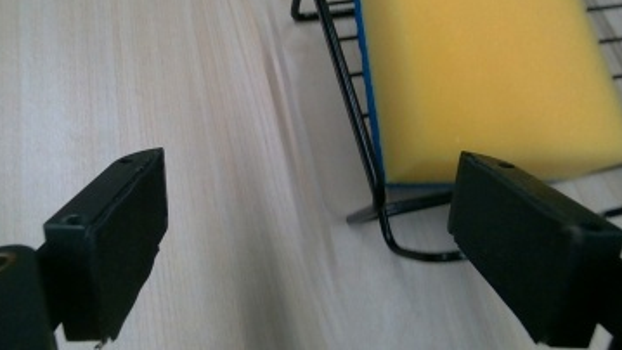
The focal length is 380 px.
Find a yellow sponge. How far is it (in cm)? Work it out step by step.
Location: (480, 45)
Edges: (369, 69), (595, 37)
Size in the image = √((595 − 369)² + (69 − 37)²) = 228 px
True size ≈ 7.6 cm
Depth = focal length × true size ÷ size in the image = 380 × 7.6 ÷ 228 = 12.7 cm
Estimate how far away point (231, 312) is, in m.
0.147
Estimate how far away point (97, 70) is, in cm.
17.6
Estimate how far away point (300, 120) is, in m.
0.178
